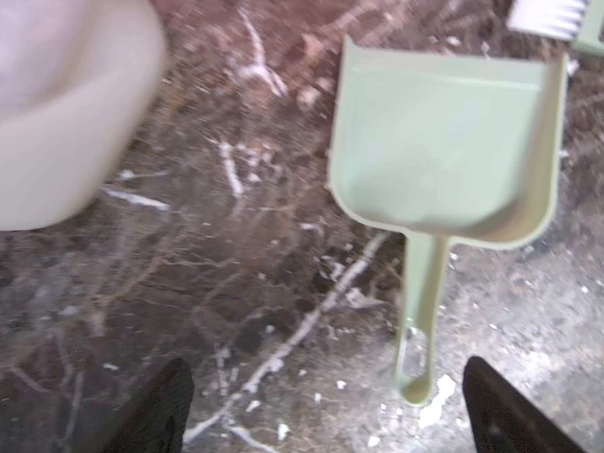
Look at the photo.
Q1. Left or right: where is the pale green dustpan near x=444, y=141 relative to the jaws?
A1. right

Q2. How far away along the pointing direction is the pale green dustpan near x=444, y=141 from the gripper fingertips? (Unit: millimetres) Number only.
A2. 124

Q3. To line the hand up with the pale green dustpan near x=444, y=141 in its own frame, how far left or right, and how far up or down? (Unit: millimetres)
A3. right by 78, up by 34

